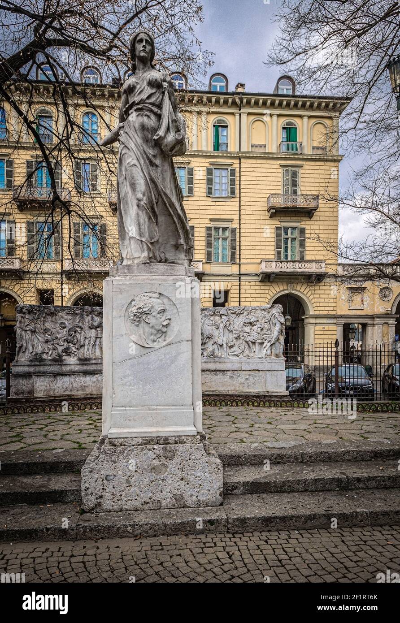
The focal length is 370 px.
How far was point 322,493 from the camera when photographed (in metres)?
3.61

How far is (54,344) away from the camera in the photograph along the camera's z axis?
8883mm

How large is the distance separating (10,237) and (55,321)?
1662 centimetres

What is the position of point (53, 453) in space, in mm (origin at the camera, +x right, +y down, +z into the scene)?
(-1729, 1677, 4301)

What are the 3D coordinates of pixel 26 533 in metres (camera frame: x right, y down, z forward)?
(-1.43, 1.83, 3.01)

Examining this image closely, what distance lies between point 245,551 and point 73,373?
22.6 ft

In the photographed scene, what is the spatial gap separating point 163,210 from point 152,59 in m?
1.71

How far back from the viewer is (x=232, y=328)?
9.39 meters

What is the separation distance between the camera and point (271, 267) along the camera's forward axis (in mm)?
25297

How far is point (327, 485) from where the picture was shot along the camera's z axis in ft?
12.0

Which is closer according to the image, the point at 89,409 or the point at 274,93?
the point at 89,409

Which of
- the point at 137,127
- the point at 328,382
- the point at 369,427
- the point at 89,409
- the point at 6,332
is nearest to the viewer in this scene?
the point at 137,127

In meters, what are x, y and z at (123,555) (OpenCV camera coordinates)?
(-0.58, 1.85, 2.77)

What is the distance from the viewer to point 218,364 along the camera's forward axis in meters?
9.21

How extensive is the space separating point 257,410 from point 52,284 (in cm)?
1972

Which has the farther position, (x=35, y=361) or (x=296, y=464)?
(x=35, y=361)

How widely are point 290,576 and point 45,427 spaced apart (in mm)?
4657

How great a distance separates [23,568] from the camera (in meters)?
2.65

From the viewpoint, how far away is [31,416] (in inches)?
277

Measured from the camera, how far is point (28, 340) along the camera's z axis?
874 centimetres

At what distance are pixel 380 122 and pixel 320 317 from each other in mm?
21383

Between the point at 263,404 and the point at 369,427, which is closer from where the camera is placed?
the point at 369,427

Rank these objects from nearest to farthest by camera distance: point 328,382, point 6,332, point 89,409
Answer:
point 89,409
point 328,382
point 6,332
